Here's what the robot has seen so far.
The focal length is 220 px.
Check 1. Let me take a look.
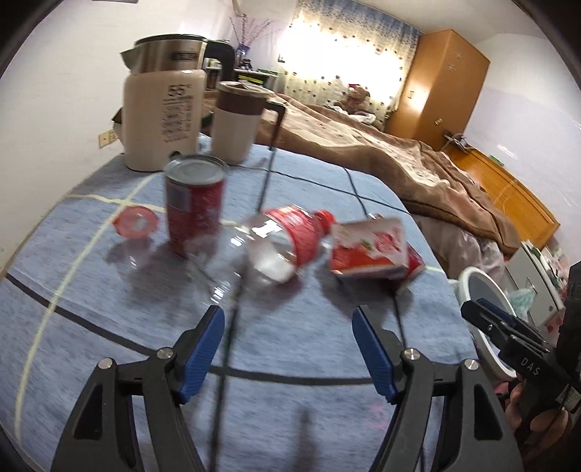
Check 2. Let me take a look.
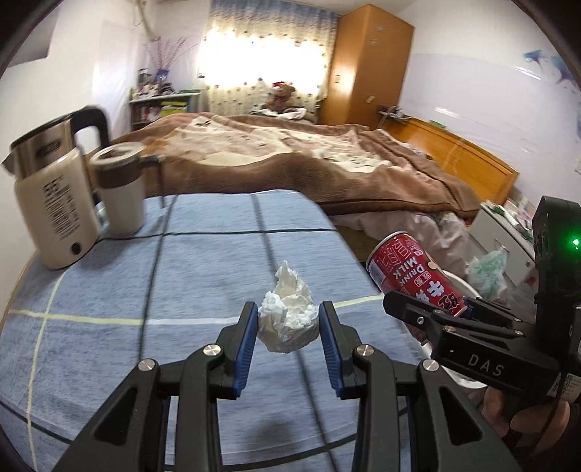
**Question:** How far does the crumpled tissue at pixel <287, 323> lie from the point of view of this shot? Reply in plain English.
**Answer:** 10.2cm or so.

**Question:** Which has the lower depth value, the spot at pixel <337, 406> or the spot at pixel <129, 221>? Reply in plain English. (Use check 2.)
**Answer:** The spot at pixel <337, 406>, by the look of it.

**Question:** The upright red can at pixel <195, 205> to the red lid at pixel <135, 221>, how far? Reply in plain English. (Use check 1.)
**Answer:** Straight line: 7.1cm.

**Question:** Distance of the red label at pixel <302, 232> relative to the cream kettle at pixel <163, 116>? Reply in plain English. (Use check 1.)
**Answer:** Roughly 26.2cm.

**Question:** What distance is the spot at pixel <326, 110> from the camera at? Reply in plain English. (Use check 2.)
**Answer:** 215.5cm, roughly.

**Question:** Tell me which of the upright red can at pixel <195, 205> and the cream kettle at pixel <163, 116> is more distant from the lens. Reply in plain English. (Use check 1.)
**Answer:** I'd go with the cream kettle.

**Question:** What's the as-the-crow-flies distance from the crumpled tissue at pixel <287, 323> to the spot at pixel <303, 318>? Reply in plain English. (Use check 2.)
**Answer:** Approximately 0.9cm.

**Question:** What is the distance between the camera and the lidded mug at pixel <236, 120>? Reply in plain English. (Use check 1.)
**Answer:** It's 29.9cm away.

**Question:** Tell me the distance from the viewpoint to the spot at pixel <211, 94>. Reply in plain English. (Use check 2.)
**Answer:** 198.4cm, roughly.

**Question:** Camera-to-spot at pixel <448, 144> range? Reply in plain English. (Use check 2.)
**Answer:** Approximately 115.4cm.

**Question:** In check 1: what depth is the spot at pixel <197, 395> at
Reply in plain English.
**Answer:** The spot at pixel <197, 395> sits about 11.5cm away.

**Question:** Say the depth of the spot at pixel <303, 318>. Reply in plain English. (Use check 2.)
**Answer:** 10.6cm, roughly.

